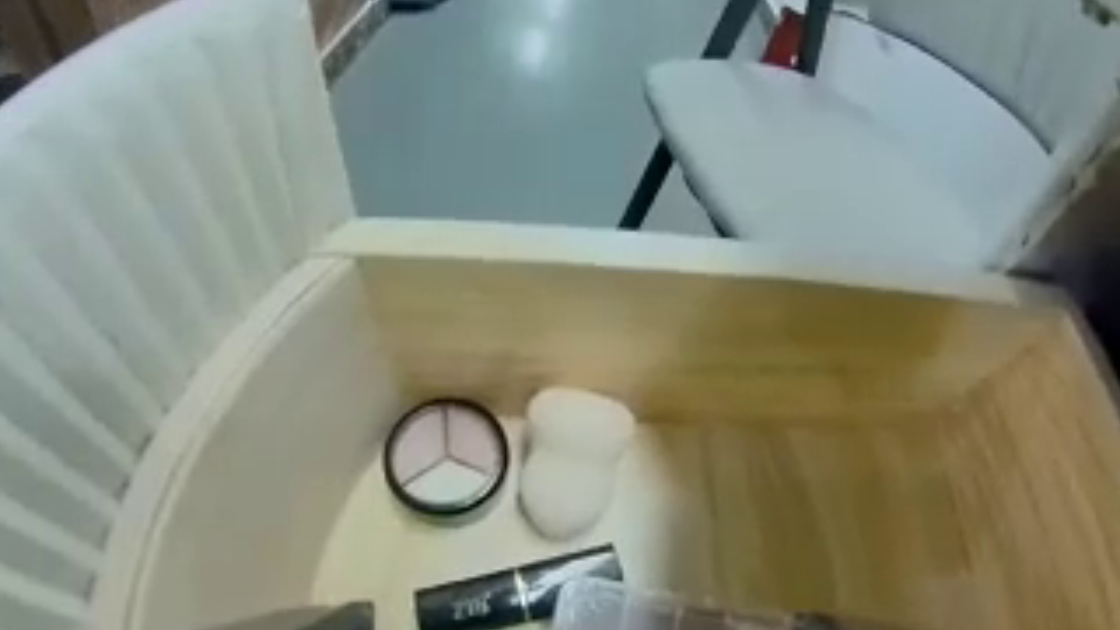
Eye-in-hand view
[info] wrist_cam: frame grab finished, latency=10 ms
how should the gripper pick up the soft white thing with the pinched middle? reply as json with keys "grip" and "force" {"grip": "close around the narrow middle", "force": "light, since it looks soft and could squash"}
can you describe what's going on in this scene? an open wooden drawer with a few cosmetic-looking items in it sits in front of the camera, with most of its right side empty. beyond it there's a shiny greyish floor and a pale chair with dark legs.
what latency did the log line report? the log reported a latency of 10 ms.
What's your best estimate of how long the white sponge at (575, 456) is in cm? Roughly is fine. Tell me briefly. Measured along its longest side, the white sponge at (575, 456) is about 6 centimetres.
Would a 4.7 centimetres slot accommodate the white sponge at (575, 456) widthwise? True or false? True.
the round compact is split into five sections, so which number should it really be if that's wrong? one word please three
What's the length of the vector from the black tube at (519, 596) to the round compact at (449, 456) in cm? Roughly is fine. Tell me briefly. Going straight from the black tube at (519, 596) to the round compact at (449, 456) covers 6 centimetres.
